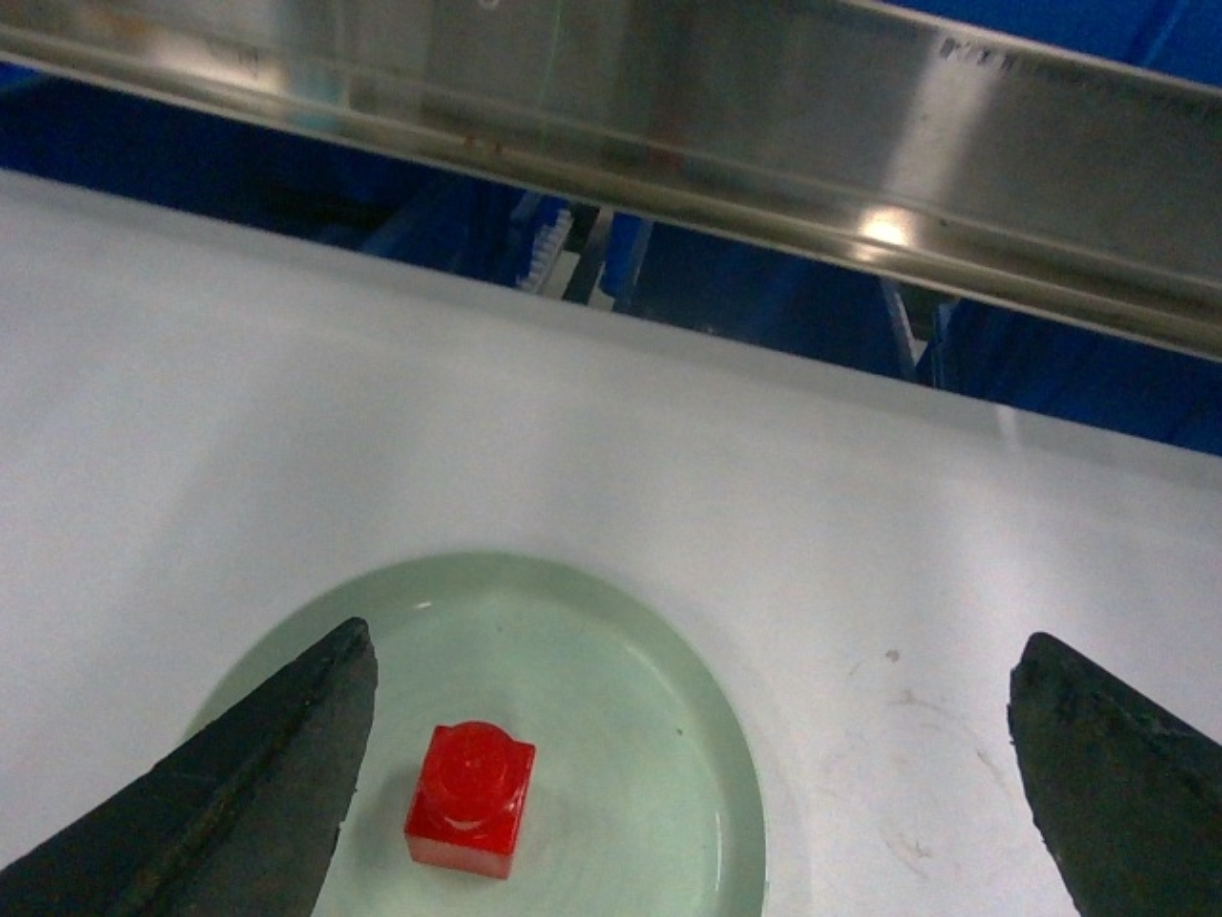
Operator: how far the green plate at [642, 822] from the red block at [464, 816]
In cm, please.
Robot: Looks like 7.4 cm.
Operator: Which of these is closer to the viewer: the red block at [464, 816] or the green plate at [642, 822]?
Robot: I'd say the red block.
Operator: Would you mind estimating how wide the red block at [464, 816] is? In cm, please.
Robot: It measures about 3.0 cm.
